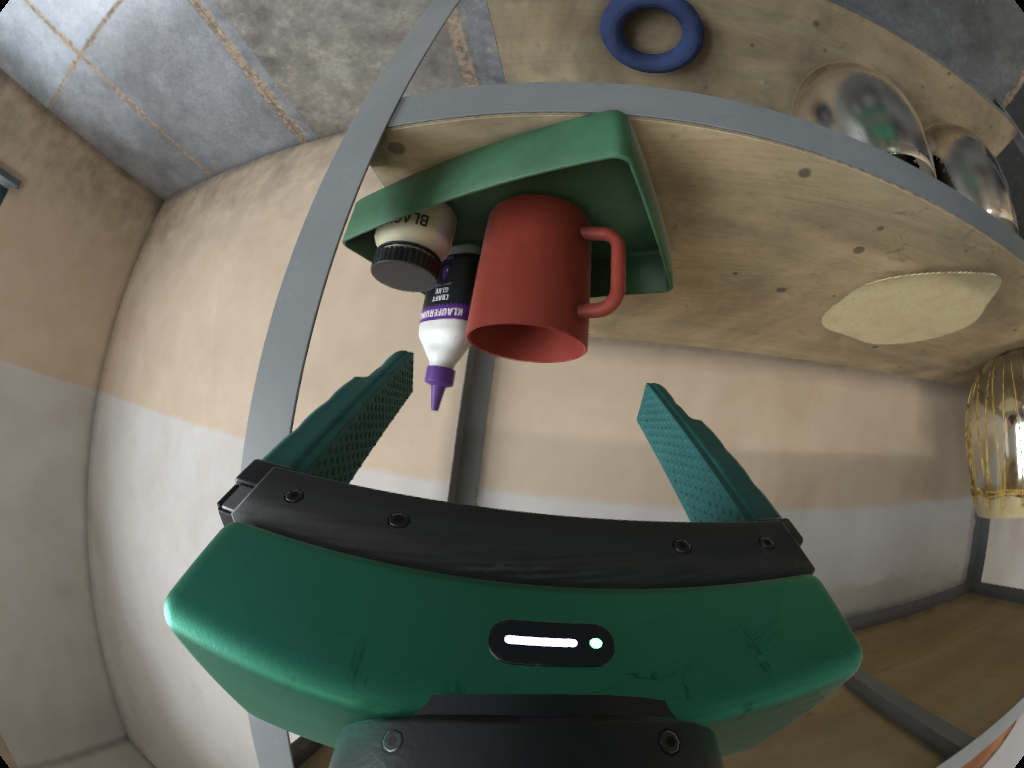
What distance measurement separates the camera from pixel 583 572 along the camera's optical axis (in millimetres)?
62

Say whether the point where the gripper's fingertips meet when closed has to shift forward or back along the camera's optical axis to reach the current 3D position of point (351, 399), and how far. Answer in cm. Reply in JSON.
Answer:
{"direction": "back", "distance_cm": 7.0}

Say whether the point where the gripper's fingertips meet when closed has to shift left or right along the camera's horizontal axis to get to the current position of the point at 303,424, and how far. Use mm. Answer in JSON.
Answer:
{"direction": "left", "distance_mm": 80}

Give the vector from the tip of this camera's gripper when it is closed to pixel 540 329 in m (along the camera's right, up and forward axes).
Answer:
(0.018, 0.053, 0.151)

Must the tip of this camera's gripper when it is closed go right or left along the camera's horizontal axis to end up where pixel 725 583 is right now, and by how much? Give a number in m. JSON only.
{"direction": "right", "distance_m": 0.033}

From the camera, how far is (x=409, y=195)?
268 mm

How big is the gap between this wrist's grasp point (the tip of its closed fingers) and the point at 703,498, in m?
0.112

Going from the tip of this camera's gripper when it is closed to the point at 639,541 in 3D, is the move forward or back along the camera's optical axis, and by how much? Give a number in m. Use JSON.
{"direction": "back", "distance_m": 0.137}

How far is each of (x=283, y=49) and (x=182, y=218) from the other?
85.9 cm

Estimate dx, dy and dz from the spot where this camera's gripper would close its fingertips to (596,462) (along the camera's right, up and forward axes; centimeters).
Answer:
(12.5, -12.3, 38.0)

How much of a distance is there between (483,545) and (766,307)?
0.496 m

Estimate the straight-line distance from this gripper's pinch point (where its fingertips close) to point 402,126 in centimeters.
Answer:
21.3

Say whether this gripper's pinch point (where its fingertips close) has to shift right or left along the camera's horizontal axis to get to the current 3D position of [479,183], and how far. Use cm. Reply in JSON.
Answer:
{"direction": "left", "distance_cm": 3.1}

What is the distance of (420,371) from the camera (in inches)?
26.38

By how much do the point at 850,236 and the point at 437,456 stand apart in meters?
0.646

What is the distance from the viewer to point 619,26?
17.14 inches

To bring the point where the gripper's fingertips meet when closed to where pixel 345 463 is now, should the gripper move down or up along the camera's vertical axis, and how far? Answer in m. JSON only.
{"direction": "down", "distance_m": 0.026}

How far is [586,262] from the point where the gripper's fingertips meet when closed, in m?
0.143

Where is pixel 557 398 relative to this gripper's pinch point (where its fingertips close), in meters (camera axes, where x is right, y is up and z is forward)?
(0.065, -0.022, 0.413)

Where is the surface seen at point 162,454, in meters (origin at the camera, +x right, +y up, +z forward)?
(-1.000, -0.202, 0.753)
